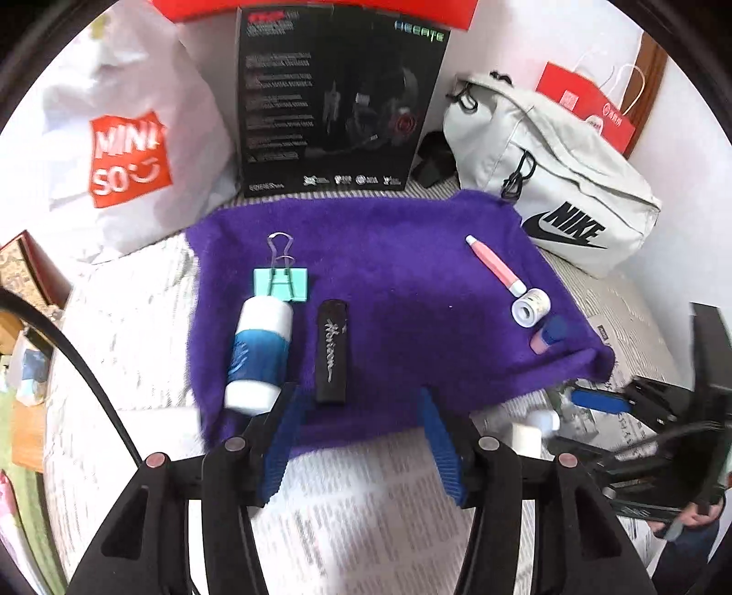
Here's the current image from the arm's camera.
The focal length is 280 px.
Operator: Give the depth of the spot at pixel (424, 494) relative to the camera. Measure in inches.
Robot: About 6.1 inches
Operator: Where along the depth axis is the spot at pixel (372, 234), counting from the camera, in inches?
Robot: About 10.8 inches
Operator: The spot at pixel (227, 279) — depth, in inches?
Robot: About 8.0 inches
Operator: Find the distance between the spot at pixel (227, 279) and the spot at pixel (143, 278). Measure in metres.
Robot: About 0.111 metres
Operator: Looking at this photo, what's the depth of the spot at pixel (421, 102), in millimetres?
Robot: About 241 millimetres
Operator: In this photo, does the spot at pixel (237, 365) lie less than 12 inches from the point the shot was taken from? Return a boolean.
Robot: True
